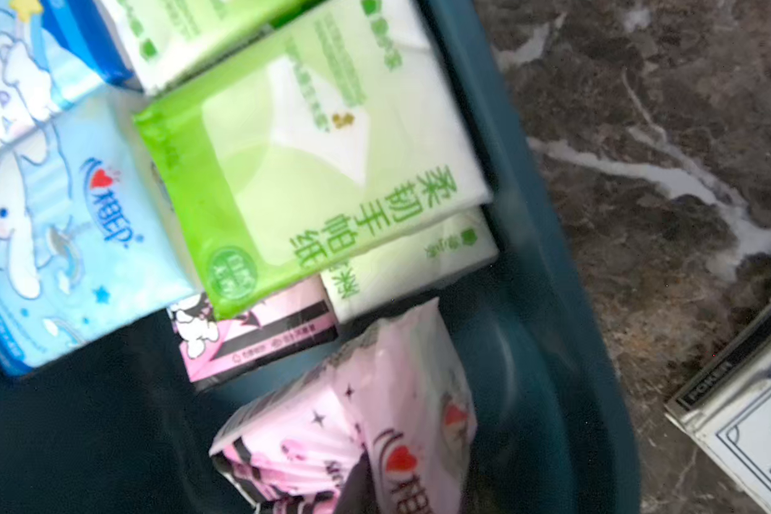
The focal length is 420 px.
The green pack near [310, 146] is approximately 7.0 cm in width.
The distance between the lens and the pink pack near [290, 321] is 13.0 cm.
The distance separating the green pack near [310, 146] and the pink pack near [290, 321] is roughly 5.9 cm.
